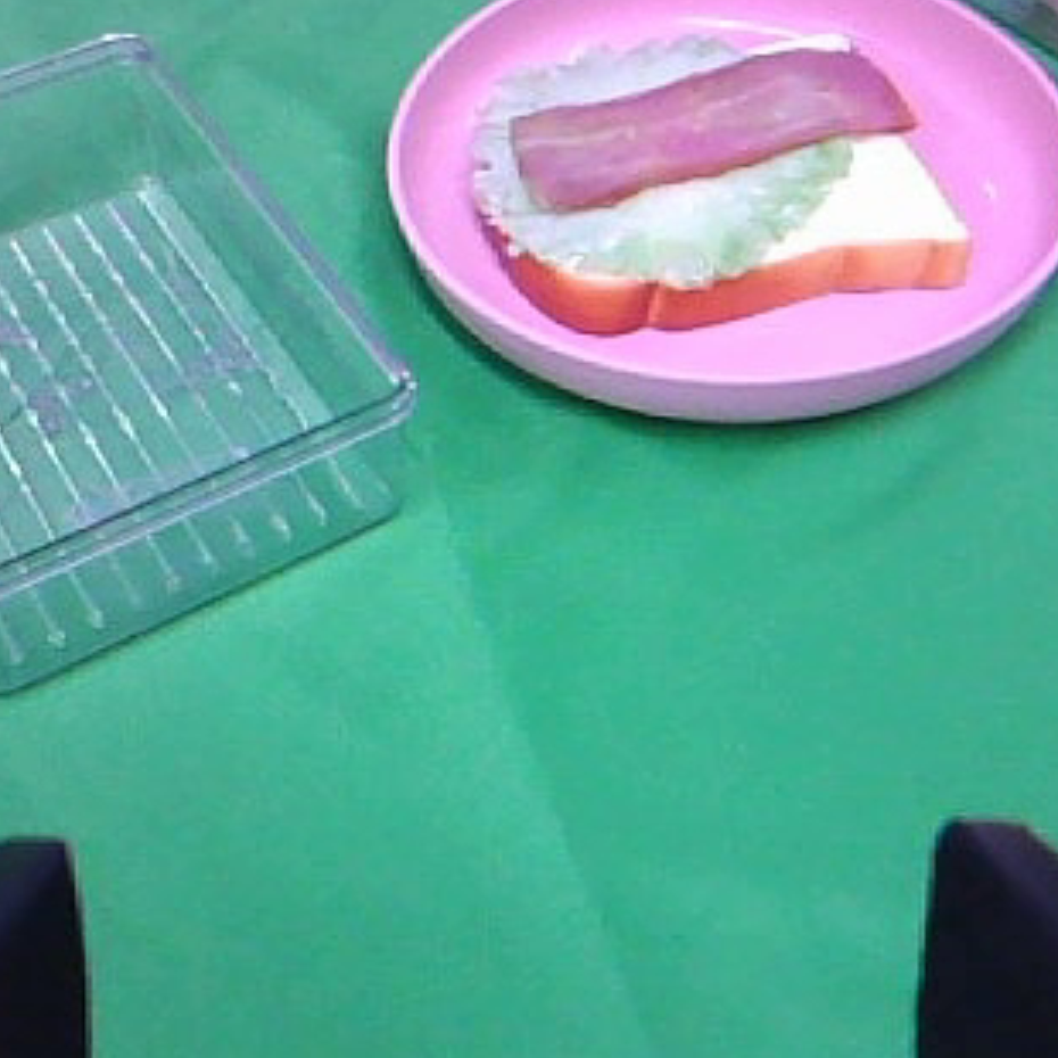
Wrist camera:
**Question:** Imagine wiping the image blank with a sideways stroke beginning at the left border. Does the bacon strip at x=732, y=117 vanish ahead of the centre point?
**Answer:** no

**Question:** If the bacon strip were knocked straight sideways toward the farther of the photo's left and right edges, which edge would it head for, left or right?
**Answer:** left

